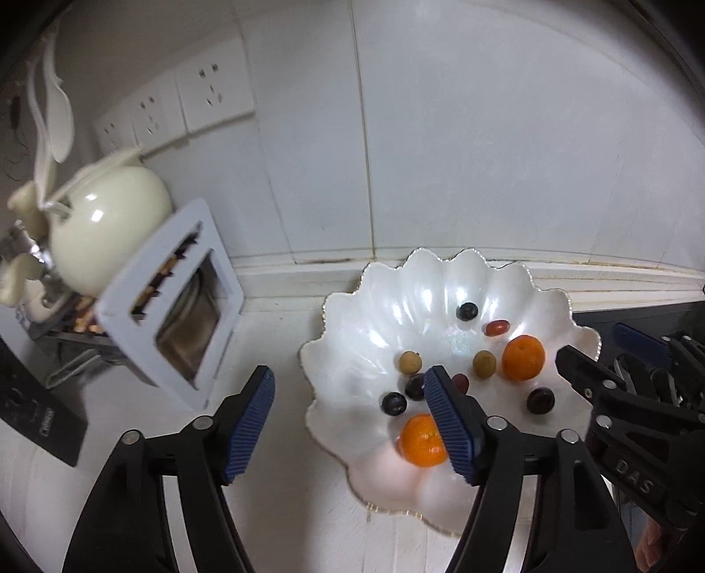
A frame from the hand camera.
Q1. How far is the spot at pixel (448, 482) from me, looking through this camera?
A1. 17.0 centimetres

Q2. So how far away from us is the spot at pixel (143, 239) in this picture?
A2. 19.7 centimetres

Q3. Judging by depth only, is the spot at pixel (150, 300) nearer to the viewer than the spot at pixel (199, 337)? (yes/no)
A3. Yes

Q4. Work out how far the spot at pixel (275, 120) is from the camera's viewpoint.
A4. 22.4 centimetres

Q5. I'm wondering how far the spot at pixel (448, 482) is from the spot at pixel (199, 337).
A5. 29.4 centimetres

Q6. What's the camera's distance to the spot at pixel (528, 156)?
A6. 21.9 centimetres

